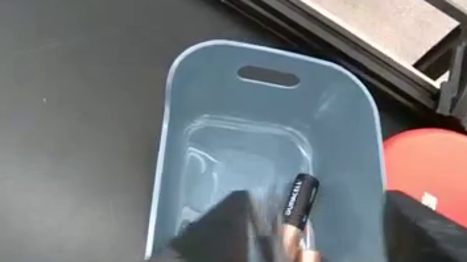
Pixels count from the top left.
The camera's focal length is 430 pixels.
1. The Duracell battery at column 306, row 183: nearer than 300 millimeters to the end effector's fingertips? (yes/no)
yes
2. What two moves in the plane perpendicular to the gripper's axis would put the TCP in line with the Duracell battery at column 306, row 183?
9 millimeters to the right and 54 millimeters down
